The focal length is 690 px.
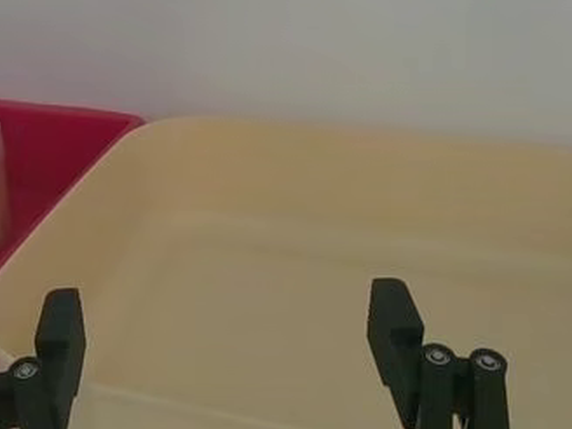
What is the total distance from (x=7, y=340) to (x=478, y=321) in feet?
0.828

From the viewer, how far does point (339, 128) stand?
441 mm

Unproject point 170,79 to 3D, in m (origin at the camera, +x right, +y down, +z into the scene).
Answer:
(-0.080, -0.093, 0.463)

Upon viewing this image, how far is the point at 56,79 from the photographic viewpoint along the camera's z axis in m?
0.474

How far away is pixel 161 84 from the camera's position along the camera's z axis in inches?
18.32

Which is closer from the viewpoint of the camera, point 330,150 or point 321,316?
point 321,316

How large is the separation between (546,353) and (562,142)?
13.0 cm

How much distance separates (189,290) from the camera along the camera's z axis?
0.415 metres

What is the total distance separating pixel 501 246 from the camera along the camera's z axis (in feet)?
1.481

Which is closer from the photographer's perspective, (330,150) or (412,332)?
(412,332)

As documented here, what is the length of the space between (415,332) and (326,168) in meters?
0.294

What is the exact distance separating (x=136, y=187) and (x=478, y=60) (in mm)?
223

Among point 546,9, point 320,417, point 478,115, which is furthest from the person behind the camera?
point 478,115

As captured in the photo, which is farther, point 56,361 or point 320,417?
point 320,417

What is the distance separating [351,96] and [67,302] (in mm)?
317

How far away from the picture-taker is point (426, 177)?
1.468ft

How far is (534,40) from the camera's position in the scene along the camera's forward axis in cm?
40.8

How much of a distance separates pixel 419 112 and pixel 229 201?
137 mm

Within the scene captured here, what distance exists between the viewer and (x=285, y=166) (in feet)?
1.491

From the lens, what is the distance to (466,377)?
0.505ft

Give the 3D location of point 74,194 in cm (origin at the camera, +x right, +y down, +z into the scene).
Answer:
(-11.1, -1.0, 34.9)

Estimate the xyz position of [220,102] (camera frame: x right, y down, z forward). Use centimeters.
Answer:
(-4.5, -7.8, 46.6)

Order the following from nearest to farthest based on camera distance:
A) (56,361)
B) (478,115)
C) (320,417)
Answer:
(56,361), (320,417), (478,115)
